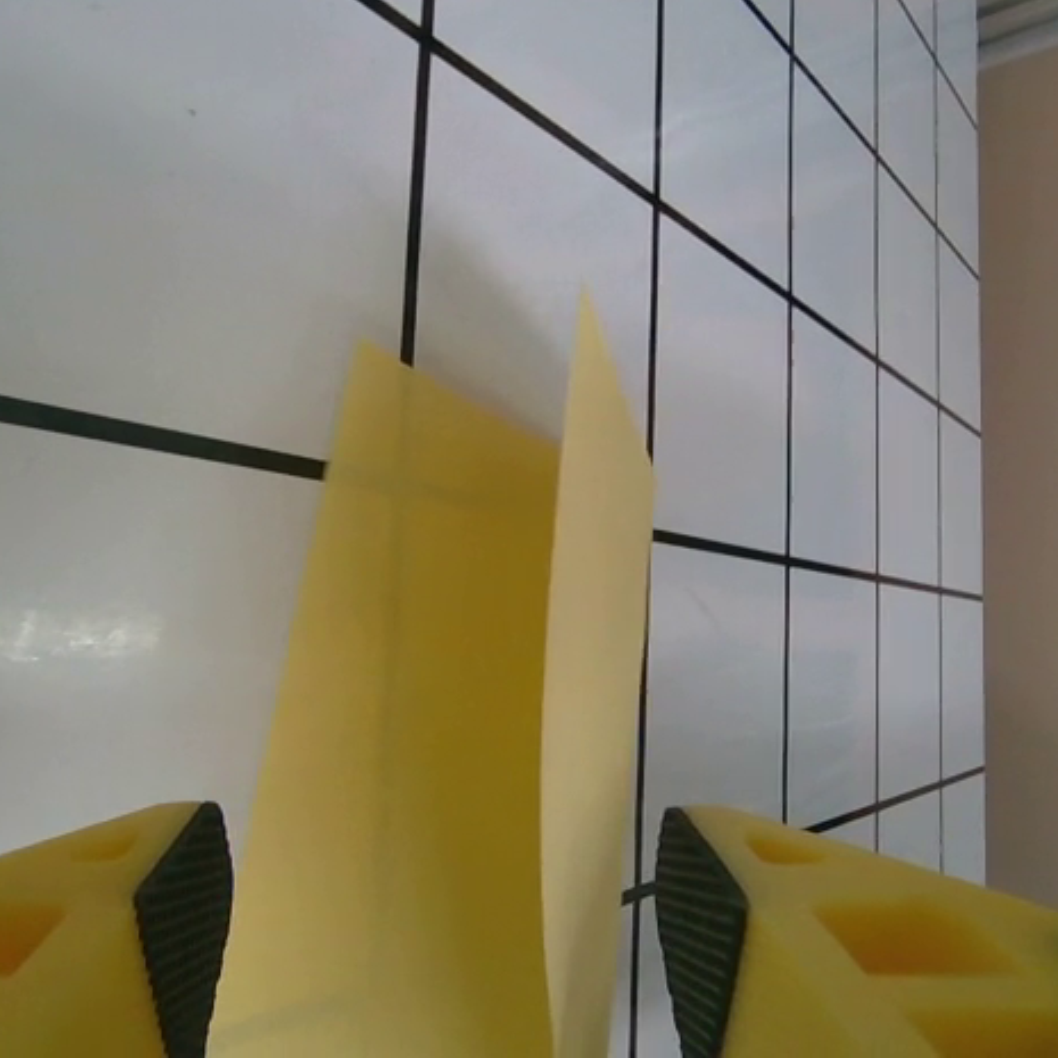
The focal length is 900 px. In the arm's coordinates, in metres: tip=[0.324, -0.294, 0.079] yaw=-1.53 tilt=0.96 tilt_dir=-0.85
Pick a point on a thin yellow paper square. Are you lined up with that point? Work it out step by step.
Thin yellow paper square: pixel (435, 649)
Going straight down, the gripper lands at: (110, 760)
Error right in the picture ~ 0.074 m
Error up in the picture ~ 0.013 m
Picture right, in the arm's axes = (cos(yaw), sin(yaw)) = (cos(-1.53), sin(-1.53)) = (0.041, -0.999)
Picture up, in the arm's axes = (-sin(yaw), cos(yaw)) = (0.999, 0.041)
Move = error right * picture right + error up * picture up = 0.074 * (0.041, -0.999) + 0.013 * (0.999, 0.041) = (0.016, -0.073) m
New position = tip + move = (0.324, -0.294) + (0.016, -0.073) = (0.340, -0.367) m
Distance to move = sqrt(0.016**2 + (-0.073)**2) = 0.075 m
Lined up (within 0.02 m)? 0.075 >= 0.02, so no
